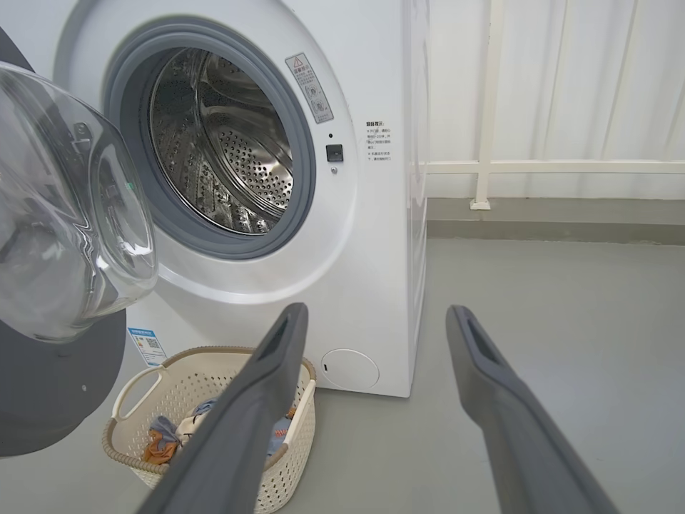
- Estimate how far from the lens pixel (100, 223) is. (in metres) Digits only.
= 0.359
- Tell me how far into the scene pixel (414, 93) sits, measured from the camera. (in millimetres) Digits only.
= 425
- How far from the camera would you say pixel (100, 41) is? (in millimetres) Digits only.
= 467
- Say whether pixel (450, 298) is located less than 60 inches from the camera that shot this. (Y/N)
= Y
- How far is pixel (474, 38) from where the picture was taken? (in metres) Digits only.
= 1.029
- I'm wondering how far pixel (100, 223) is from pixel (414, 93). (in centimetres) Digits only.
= 37.1
